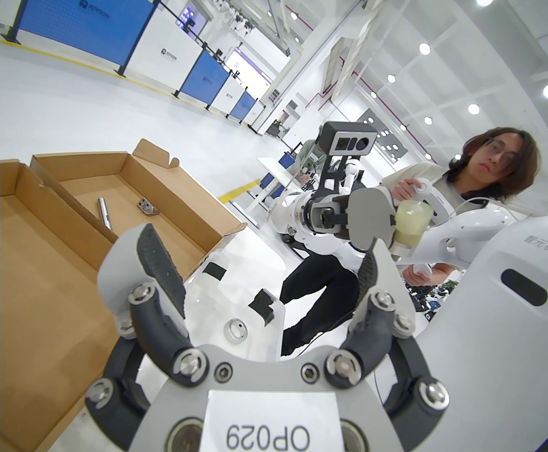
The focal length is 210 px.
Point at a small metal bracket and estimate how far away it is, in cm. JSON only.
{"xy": [146, 208], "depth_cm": 47.4}
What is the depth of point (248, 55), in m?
5.31
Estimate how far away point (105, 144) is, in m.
1.56
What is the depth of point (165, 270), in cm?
9.4
